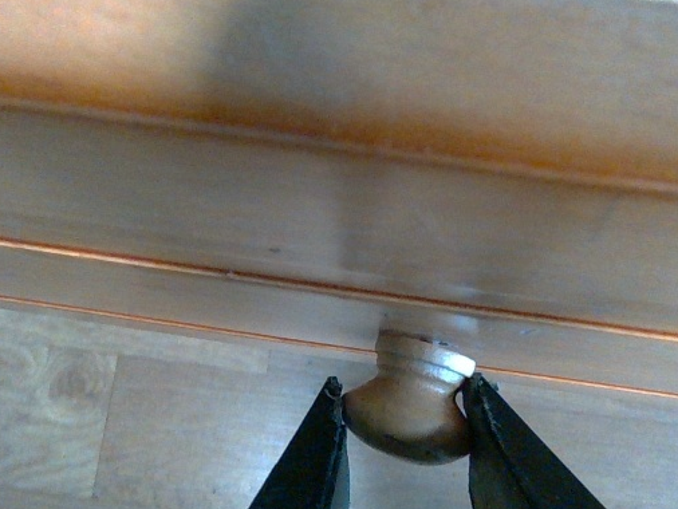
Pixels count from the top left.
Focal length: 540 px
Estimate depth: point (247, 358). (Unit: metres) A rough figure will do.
0.44m, roughly.

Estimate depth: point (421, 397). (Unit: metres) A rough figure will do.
0.09m, roughly.

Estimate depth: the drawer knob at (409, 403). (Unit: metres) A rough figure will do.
0.09m, roughly.

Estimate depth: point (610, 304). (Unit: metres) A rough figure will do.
0.08m, roughly.

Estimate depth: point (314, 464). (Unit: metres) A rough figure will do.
0.07m, roughly.

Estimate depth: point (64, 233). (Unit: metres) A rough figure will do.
0.07m, roughly.

